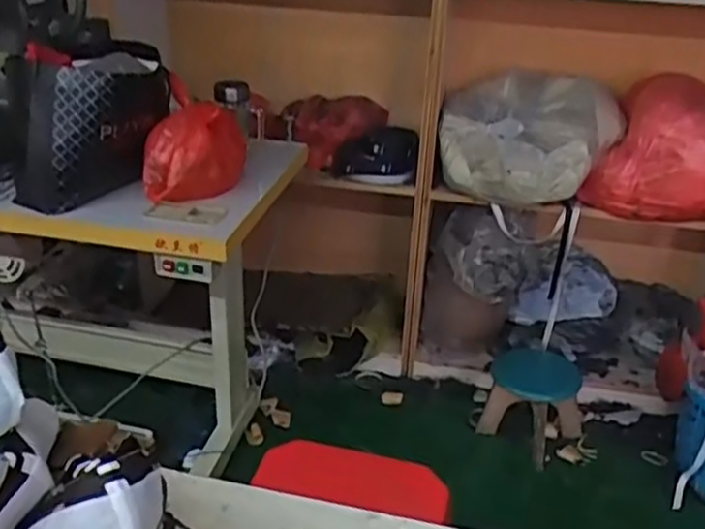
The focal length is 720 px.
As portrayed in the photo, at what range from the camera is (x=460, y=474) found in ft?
5.699

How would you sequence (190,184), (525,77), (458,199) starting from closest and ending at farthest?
1. (190,184)
2. (525,77)
3. (458,199)

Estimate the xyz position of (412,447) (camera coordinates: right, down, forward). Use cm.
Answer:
(15.3, 47.0, 184.0)

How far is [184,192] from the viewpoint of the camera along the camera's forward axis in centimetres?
125.7

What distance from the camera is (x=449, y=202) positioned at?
1771mm

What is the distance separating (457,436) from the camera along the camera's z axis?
1.874 meters

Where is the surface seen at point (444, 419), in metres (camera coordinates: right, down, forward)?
(0.246, 0.415, 1.922)

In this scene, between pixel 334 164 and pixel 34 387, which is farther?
pixel 334 164

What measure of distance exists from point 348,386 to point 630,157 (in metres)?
0.932

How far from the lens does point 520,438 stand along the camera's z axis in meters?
1.797

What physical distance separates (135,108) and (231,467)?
34.54 inches

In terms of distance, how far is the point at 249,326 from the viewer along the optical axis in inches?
71.62

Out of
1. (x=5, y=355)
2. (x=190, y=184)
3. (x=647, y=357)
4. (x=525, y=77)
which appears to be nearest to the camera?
(x=5, y=355)

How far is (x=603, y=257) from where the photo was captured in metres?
1.908

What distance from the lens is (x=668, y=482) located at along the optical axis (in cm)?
165.8

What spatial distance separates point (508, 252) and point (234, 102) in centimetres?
77.7

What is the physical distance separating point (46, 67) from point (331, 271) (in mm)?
1131

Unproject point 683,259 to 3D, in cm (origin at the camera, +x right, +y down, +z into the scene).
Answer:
(90.7, -1.5, 196.2)

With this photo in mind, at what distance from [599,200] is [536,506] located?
0.717 meters

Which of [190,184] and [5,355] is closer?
[5,355]

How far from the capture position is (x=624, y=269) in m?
1.957

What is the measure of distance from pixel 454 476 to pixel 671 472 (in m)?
0.498

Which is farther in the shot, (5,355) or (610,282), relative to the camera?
(610,282)
